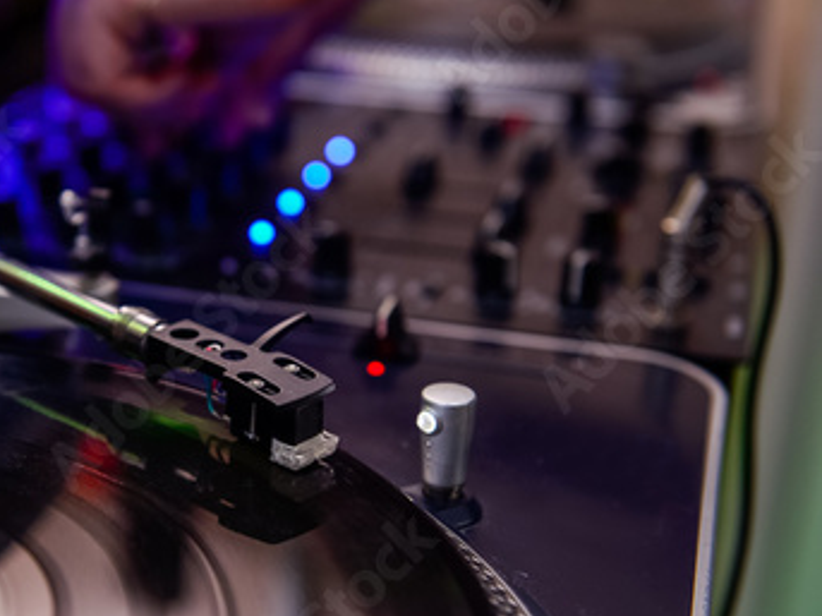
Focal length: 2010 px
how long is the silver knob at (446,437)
It measures roughly 2.5 cm.
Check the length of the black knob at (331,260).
It's about 2.1 cm long.
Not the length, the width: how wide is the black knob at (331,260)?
Looks like 1.1 cm.
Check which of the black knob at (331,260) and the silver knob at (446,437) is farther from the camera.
The black knob is more distant.
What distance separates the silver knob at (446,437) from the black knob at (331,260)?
That's roughly 14.3 cm.
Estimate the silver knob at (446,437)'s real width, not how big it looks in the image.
Around 1.1 cm, I'd say.
